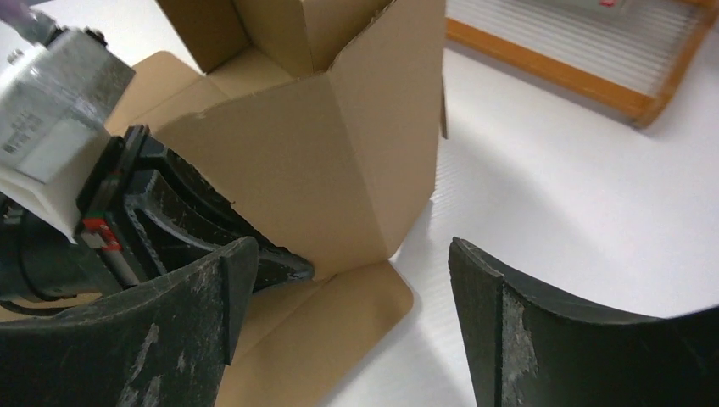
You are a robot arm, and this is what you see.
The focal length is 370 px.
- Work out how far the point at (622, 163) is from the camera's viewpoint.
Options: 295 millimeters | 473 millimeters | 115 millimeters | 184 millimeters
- 295 millimeters
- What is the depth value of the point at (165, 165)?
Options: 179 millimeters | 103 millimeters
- 179 millimeters
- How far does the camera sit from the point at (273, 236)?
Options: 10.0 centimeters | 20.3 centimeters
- 20.3 centimeters
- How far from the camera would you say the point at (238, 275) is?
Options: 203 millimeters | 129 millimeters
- 129 millimeters
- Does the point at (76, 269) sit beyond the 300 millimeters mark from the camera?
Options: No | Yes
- No
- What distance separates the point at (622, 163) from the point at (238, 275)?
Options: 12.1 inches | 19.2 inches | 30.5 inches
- 12.1 inches
